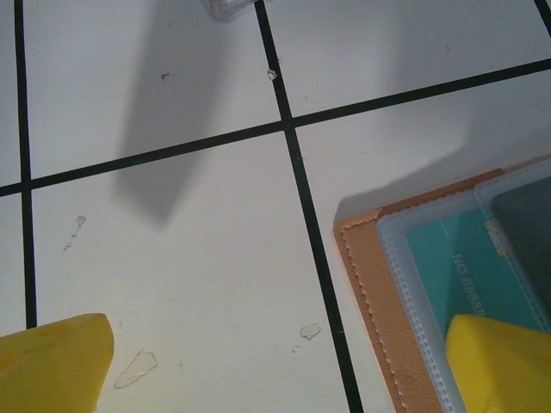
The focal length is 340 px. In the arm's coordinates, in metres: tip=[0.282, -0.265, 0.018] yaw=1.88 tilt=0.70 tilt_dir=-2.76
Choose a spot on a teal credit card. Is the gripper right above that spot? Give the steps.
Teal credit card: pixel (452, 267)
Spot straight below the gripper: (281, 327)
Gap right in the picture ≈ 0.052 m
Gap up in the picture ≈ 0.018 m
Picture right, in the arm's axes = (cos(yaw), sin(yaw)) = (cos(1.88), sin(1.88)) = (-0.304, 0.953)
Picture up, in the arm's axes = (-sin(yaw), cos(yaw)) = (-0.953, -0.304)
Move = gap right * picture right + gap up * picture up = 0.052 * (-0.304, 0.953) + 0.018 * (-0.953, -0.304) = (-0.033, 0.044) m
New position = tip + move = (0.282, -0.265) + (-0.033, 0.044) = (0.249, -0.221) m
Distance to move = sqrt((-0.033)^2 + 0.044^2) = 0.055 m
Lined up (within 0.02 m)? 0.055 >= 0.02, so no
